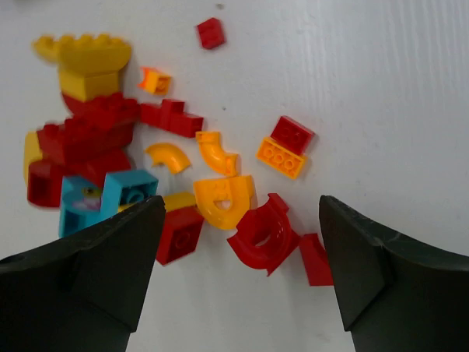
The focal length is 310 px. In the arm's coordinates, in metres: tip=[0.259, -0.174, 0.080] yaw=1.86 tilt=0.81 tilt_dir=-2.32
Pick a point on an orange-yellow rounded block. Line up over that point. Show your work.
Orange-yellow rounded block: pixel (226, 200)
Where the gripper would land: (285, 176)
Error right in the image ≈ -0.052 m
Error up in the image ≈ -0.027 m
Image right, in the arm's axes = (cos(yaw), sin(yaw)) = (cos(1.86), sin(1.86)) = (-0.285, 0.958)
Image up, in the arm's axes = (-sin(yaw), cos(yaw)) = (-0.958, -0.285)
Move = error right × image right + error up × image up = -0.052 × (-0.285, 0.958) + (-0.027) × (-0.958, -0.285) = (0.041, -0.042) m
Goal = tip + move = (0.259, -0.174) + (0.041, -0.042) = (0.300, -0.216) m
Length of the move = √(0.041² + (-0.042)²) = 0.059 m
Already lined up (within 0.02 m)? 0.059 ≥ 0.02, so no
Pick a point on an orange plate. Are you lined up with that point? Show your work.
Orange plate: pixel (280, 156)
Where the gripper would land: (285, 176)
Error right in the image ≈ -0.006 m
Error up in the image ≈ 0.012 m
Image right, in the arm's axes = (cos(yaw), sin(yaw)) = (cos(1.86), sin(1.86)) = (-0.285, 0.958)
Image up, in the arm's axes = (-sin(yaw), cos(yaw)) = (-0.958, -0.285)
Move = error right × image right + error up × image up = -0.006 × (-0.285, 0.958) + 0.012 × (-0.958, -0.285) = (-0.010, -0.009) m
Goal = tip + move = (0.259, -0.174) + (-0.010, -0.009) = (0.249, -0.183) m
Length of the move = √((-0.010)² + (-0.009)²) = 0.013 m
Lined up (within 0.02 m)? 0.013 < 0.02, so yes
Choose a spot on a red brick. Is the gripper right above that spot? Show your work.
Red brick: pixel (180, 236)
Where the gripper would land: (285, 176)
Error right in the image ≈ -0.064 m
Error up in the image ≈ -0.044 m
Image right, in the arm's axes = (cos(yaw), sin(yaw)) = (cos(1.86), sin(1.86)) = (-0.285, 0.958)
Image up, in the arm's axes = (-sin(yaw), cos(yaw)) = (-0.958, -0.285)
Move = error right × image right + error up × image up = -0.064 × (-0.285, 0.958) + (-0.044) × (-0.958, -0.285) = (0.060, -0.049) m
Goal = tip + move = (0.259, -0.174) + (0.060, -0.049) = (0.319, -0.223) m
Length of the move = √(0.060² + (-0.049)²) = 0.077 m
Lined up (within 0.02 m)? 0.077 ≥ 0.02, so no
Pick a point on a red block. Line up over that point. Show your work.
Red block: pixel (293, 132)
Where the gripper would land: (285, 176)
Error right in the image ≈ 0.004 m
Error up in the image ≈ 0.028 m
Image right, in the arm's axes = (cos(yaw), sin(yaw)) = (cos(1.86), sin(1.86)) = (-0.285, 0.958)
Image up, in the arm's axes = (-sin(yaw), cos(yaw)) = (-0.958, -0.285)
Move = error right × image right + error up × image up = 0.004 × (-0.285, 0.958) + 0.028 × (-0.958, -0.285) = (-0.028, -0.004) m
Goal = tip + move = (0.259, -0.174) + (-0.028, -0.004) = (0.231, -0.178) m
Length of the move = √((-0.028)² + (-0.004)²) = 0.028 m
Already lined up (within 0.02 m)? 0.028 ≥ 0.02, so no
